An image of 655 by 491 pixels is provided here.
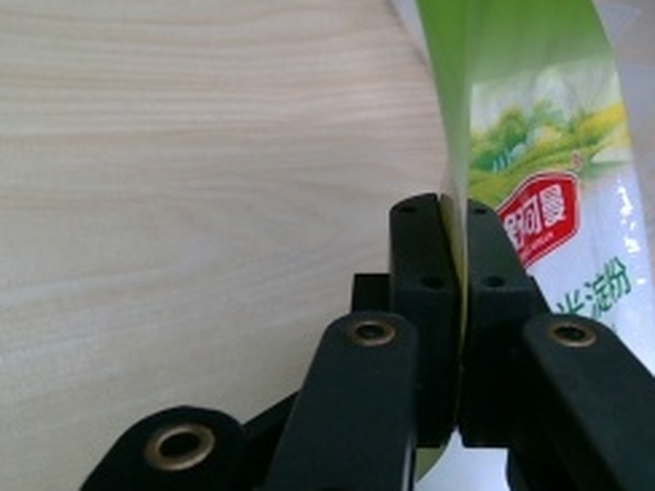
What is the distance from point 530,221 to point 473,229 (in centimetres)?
4.2

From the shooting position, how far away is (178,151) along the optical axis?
0.786ft

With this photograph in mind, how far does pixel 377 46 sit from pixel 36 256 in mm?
209

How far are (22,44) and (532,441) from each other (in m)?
0.244

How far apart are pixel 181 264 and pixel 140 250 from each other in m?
0.014

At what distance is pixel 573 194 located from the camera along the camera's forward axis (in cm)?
13.7

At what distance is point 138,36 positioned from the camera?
265 millimetres

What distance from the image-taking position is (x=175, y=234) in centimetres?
21.9

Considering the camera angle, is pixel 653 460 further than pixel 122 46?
No

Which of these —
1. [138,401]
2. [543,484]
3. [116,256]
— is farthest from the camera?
[116,256]

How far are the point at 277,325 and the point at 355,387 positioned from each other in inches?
5.93

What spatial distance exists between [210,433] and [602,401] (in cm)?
4.2

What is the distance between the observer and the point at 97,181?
220mm

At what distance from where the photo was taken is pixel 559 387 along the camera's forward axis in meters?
0.063

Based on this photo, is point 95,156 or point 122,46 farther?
point 122,46

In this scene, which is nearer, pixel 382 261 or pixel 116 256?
pixel 116 256

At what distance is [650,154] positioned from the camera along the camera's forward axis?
0.345 meters

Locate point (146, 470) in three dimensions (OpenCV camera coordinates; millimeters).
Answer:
(-17, 22, 59)

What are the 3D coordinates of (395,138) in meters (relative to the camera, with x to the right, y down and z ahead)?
(0.035, -0.054, 0.290)

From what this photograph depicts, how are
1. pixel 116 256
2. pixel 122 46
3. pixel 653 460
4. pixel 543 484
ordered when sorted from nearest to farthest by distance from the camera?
1. pixel 653 460
2. pixel 543 484
3. pixel 116 256
4. pixel 122 46

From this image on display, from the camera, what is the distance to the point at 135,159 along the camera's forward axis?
0.231m

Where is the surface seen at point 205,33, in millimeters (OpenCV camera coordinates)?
(-56, -100, 281)

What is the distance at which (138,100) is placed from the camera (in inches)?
9.69
